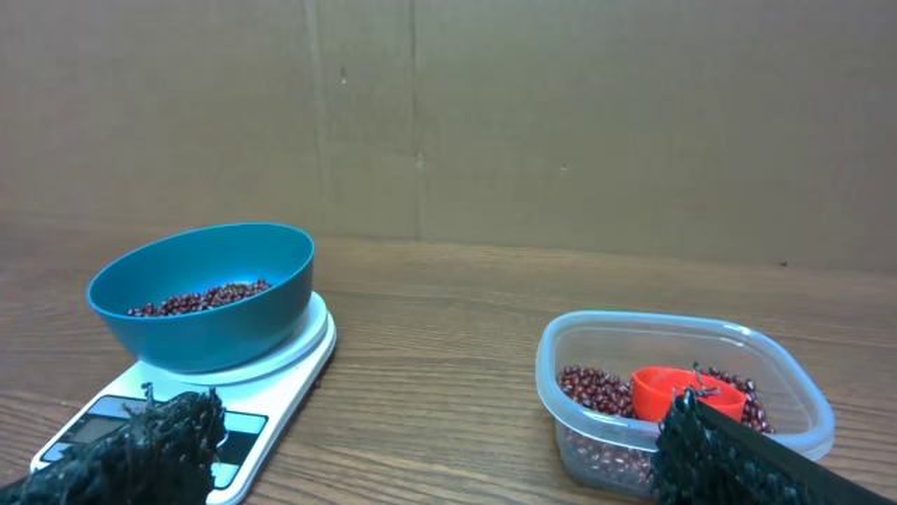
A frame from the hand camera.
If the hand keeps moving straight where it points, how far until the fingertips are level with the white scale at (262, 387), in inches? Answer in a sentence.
The white scale at (262, 387) is 7.8 in ahead.
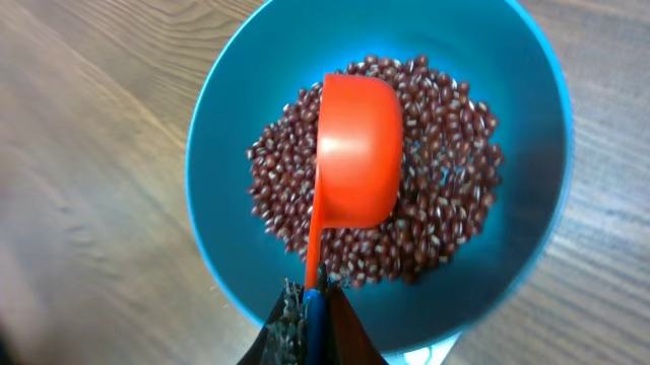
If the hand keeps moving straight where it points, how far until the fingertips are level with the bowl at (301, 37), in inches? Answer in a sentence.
The bowl at (301, 37) is 4.9 in ahead.
